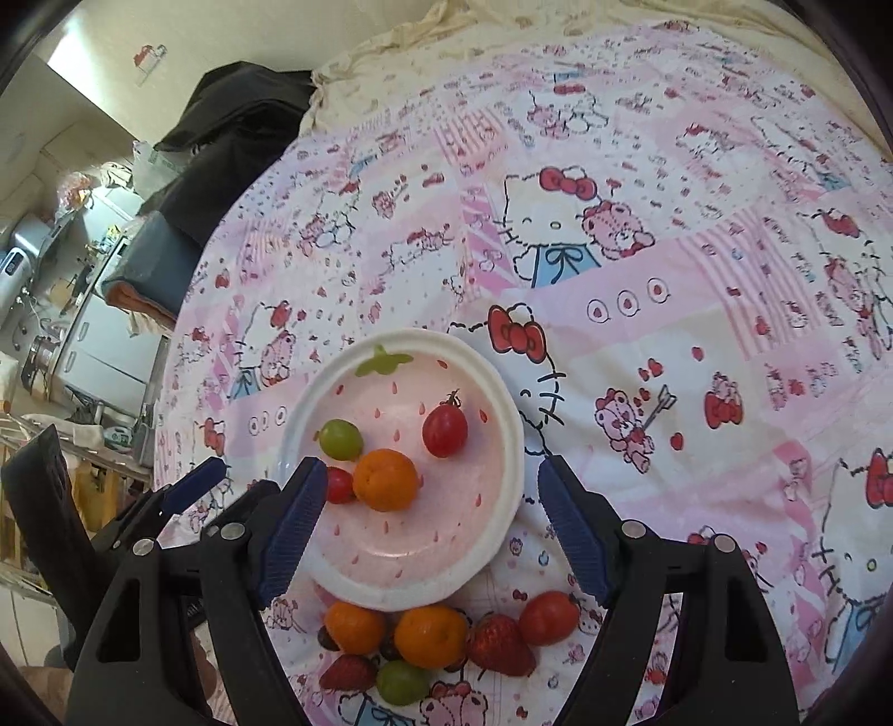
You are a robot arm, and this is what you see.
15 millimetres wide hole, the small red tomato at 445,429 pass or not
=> no
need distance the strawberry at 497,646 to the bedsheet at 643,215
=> 293 millimetres
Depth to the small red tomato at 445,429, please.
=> 211 millimetres
